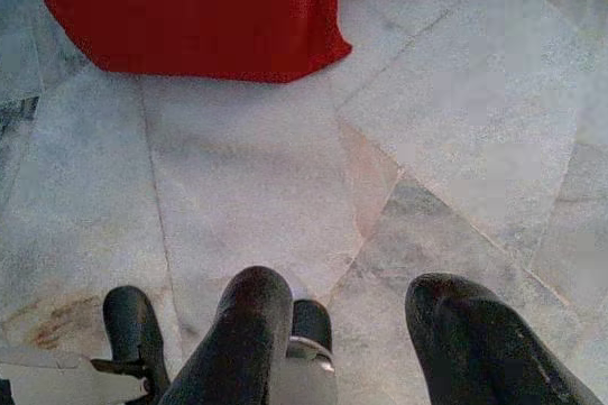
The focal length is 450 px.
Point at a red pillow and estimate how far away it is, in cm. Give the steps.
Location: (200, 34)
Edge pixels: (73, 42), (348, 42)
Size in the image = 348 - 73 = 275 px
True size ≈ 36.2 cm
Depth = focal length * true size / size in the image = 450 * 36.2 / 275 = 59.2 cm
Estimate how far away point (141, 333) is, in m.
0.602
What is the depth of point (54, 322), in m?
0.650
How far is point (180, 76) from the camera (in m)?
0.644
